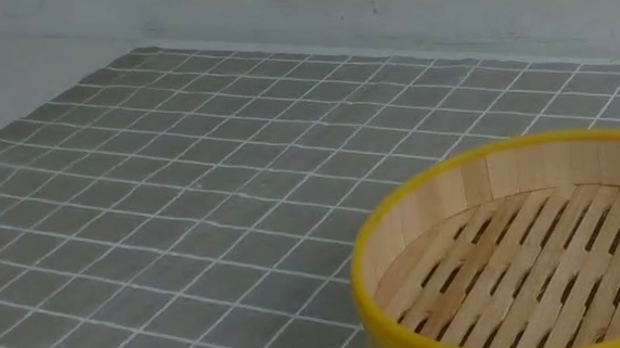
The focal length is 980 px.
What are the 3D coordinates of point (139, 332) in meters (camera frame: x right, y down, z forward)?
(-0.106, 0.100, 0.628)

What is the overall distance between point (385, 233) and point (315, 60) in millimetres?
413

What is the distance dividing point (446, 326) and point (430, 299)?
2.7 cm

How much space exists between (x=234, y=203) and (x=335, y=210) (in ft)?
0.29

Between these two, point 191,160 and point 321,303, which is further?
point 191,160

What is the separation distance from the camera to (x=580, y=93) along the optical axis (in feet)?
2.48

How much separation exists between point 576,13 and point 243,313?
0.39 meters

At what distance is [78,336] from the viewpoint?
0.64 metres

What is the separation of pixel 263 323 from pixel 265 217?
0.13 m

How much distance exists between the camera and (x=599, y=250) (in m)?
0.53

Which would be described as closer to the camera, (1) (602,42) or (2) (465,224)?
(2) (465,224)

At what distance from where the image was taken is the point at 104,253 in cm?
72.5

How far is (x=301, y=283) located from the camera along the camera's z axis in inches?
24.80

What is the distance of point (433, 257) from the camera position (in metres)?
0.57

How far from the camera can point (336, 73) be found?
2.972 ft

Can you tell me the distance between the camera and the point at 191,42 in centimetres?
106.1

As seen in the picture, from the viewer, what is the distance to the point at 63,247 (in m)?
0.75

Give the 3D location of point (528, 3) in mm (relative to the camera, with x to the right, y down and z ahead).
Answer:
(182, -143, 819)

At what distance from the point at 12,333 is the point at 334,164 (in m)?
0.26

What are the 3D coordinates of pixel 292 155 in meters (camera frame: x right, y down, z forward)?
(-0.014, -0.014, 0.788)

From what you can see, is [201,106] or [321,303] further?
[201,106]
